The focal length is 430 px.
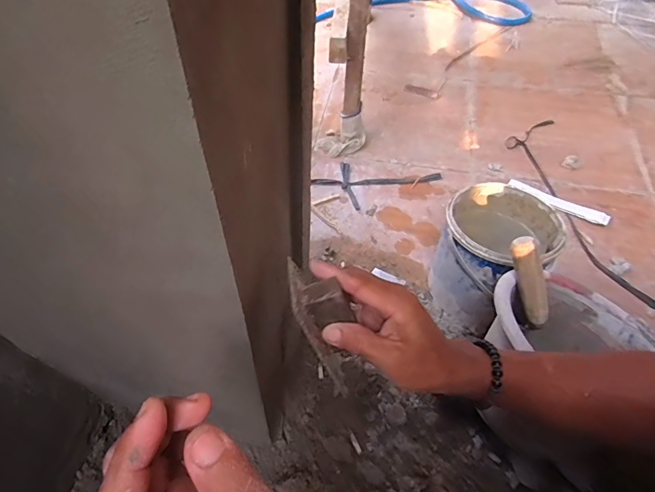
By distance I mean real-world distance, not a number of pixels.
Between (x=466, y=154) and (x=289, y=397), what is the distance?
28.97 inches

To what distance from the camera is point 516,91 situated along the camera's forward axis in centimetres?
122.0

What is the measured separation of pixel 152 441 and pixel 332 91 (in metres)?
1.166

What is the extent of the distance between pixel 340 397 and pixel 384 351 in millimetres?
365

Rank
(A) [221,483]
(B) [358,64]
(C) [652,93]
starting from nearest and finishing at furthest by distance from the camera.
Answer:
(A) [221,483] → (B) [358,64] → (C) [652,93]

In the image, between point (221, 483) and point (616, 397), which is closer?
point (221, 483)

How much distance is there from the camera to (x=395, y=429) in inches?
25.00

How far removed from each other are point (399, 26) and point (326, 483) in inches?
53.08

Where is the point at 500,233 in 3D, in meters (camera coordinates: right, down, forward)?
(0.317, -0.023, 0.817)

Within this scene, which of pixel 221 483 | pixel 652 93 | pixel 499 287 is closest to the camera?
pixel 221 483

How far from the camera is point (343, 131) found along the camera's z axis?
1.069 metres

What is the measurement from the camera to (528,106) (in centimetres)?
116.2

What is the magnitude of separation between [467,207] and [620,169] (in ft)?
1.568

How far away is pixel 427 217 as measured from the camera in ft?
3.134

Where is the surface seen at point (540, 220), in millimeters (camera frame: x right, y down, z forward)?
(368, -45, 777)

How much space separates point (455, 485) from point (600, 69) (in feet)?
4.043

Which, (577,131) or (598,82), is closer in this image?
(577,131)

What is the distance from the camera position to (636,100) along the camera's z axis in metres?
1.191

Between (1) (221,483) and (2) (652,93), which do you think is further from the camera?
(2) (652,93)

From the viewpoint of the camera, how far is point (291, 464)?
62.6cm

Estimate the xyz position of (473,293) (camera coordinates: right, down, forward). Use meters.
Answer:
(0.242, 0.079, 0.738)

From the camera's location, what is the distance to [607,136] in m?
1.099

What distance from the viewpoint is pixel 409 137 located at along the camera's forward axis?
3.699 feet
